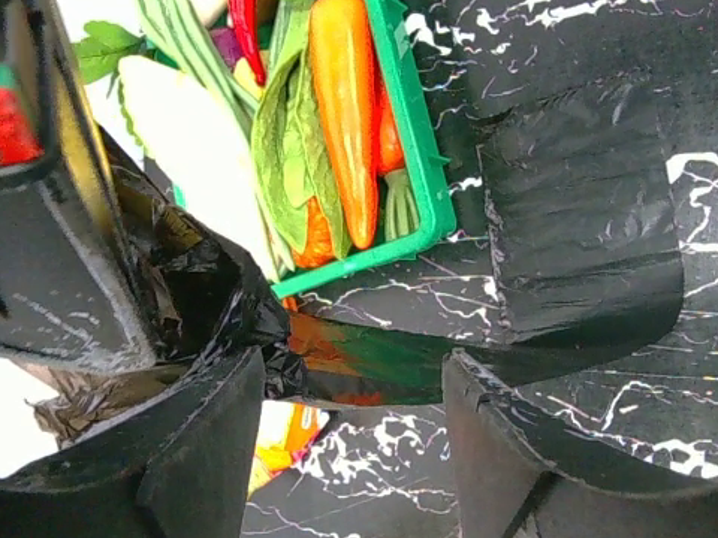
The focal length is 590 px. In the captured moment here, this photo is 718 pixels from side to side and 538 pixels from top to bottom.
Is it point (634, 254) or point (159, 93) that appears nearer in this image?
point (634, 254)

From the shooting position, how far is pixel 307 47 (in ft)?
1.405

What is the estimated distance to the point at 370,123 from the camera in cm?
40.3

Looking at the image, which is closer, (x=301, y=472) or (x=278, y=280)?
(x=278, y=280)

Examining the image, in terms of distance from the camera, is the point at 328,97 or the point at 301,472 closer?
the point at 328,97

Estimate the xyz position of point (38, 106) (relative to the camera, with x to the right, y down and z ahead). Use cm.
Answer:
(-3.5, -1.8, 6.3)

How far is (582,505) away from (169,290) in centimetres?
13.2

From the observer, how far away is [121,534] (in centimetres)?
6.6

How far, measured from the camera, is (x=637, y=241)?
1.172 ft

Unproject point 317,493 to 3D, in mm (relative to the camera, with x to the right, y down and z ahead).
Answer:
(-37, 200, 510)

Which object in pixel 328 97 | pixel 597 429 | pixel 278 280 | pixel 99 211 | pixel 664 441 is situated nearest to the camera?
pixel 99 211

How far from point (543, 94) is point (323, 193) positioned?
163 millimetres

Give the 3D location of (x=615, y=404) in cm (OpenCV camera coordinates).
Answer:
(16.2, 8.5, 36.4)

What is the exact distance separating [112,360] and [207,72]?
1.227ft

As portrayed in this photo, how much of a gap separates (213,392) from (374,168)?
0.315 m

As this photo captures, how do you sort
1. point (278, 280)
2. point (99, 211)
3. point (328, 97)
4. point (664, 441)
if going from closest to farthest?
point (99, 211)
point (664, 441)
point (328, 97)
point (278, 280)

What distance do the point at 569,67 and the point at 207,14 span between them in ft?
1.061

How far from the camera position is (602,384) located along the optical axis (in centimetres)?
36.9

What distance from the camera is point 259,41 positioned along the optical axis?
0.496 meters

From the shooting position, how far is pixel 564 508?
6.6 centimetres

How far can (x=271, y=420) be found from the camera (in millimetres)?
491

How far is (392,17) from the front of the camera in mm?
411

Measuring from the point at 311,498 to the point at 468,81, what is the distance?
37.2cm
